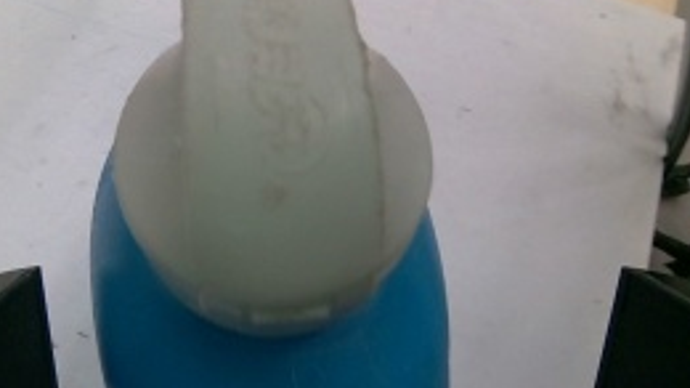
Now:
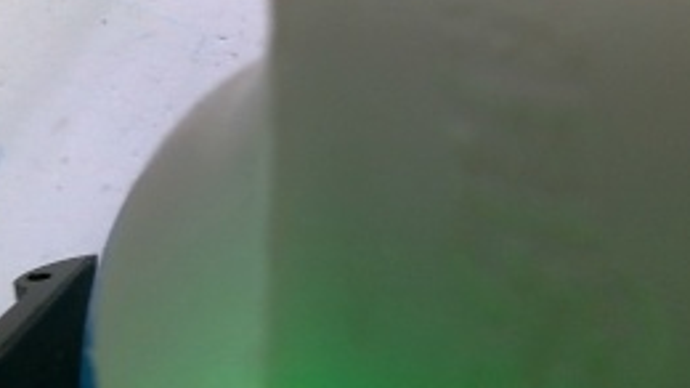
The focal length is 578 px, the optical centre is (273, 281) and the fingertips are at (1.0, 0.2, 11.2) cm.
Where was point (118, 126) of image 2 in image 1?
[90, 129]
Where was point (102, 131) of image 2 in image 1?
[76, 134]
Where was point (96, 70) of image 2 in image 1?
[69, 80]
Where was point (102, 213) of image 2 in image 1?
[79, 206]
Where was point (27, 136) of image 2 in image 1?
[9, 141]
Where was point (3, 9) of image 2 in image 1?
out of view
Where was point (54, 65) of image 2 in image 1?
[30, 77]
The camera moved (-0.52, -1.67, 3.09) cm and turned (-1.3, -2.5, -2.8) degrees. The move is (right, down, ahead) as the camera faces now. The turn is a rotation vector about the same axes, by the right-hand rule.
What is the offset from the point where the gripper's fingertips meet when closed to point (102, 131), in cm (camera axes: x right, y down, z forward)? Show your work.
In image 1: (76, 134)
Lens distortion: small
With the camera's turn undone = (76, 134) rotated by (1.3, 2.5, 2.8) degrees = (110, 113)
Parallax in y = 113 - 131 = -18 px
Pixels from centre = 113 - 281 = -168 px
Depth = (focal length · move down - pixels from centre · move ahead) / parallax = (578 · (-1.67) - (-168) · 3.09) / (-18) = (-965.26 - (-519.12)) / (-18) = -446.14 / (-18) = 24.8 cm
Right of the camera = (x - centre x) · depth / focal length = (102 - 273) · 24.8 / 578 = -7.3 cm
Down from the camera = (y - centre y) · depth / focal length = (131 - 281) · 24.8 / 578 = -6.4 cm
Offset = (right, down, depth) - fingertips = (-7.3, -6.4, 24.8) - (1.0, 0.2, 11.2) = (-8.3, -6.6, 13.6) cm
Is that point where the fingertips would close? no
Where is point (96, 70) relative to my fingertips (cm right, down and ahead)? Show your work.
In image 1: (69, 80)
Lens distortion: small
With the camera's turn undone = (69, 80) rotated by (1.3, 2.5, 2.8) degrees = (106, 59)
Parallax in y = 59 - 70 = -11 px
Pixels from centre = 59 - 281 = -222 px
Depth = (focal length · move down - pixels from centre · move ahead) / parallax = (578 · (-1.67) - (-222) · 3.09) / (-11) = (-965.26 - (-685.98)) / (-11) = -279.28 / (-11) = 25.4 cm
Right of the camera = (x - centre x) · depth / focal length = (96 - 273) · 25.4 / 578 = -7.8 cm
Down from the camera = (y - centre y) · depth / focal length = (70 - 281) · 25.4 / 578 = -9.3 cm
Offset = (right, down, depth) - fingertips = (-7.8, -9.3, 25.4) - (1.0, 0.2, 11.2) = (-8.8, -9.5, 14.2) cm
Is that point where the fingertips would close? no
